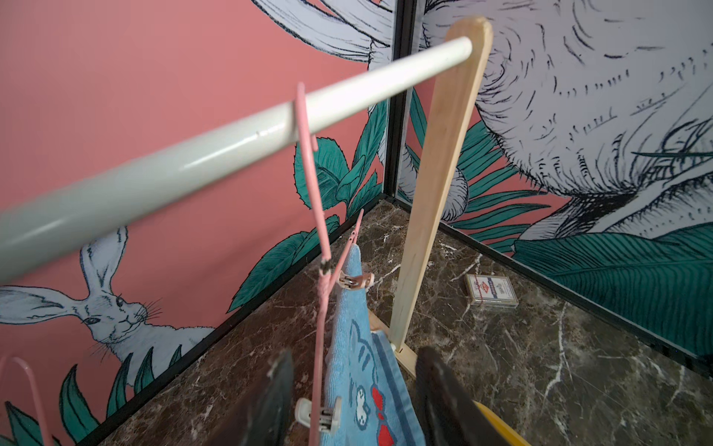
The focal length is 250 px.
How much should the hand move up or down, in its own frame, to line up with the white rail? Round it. Roughly 6 centimetres up.
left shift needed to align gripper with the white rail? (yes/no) Yes
